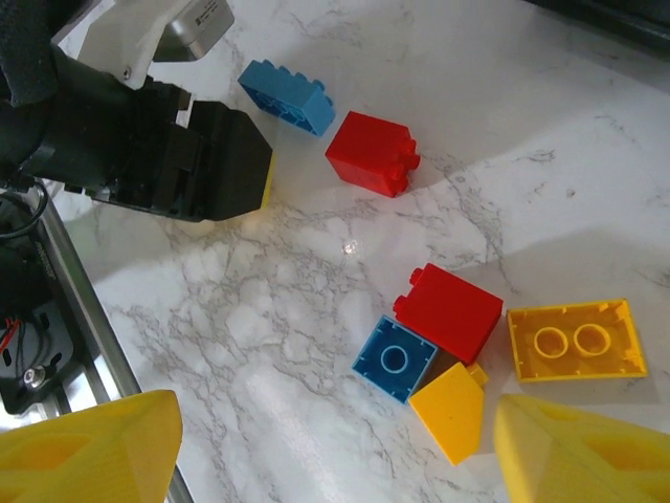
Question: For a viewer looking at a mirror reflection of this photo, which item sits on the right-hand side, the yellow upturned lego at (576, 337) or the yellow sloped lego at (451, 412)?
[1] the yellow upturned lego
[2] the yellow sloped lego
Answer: 2

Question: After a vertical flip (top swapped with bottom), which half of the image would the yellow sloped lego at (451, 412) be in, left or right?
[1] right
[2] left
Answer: 1

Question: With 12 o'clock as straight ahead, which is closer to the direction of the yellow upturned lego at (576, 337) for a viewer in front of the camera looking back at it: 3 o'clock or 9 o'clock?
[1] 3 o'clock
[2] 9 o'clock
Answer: 2

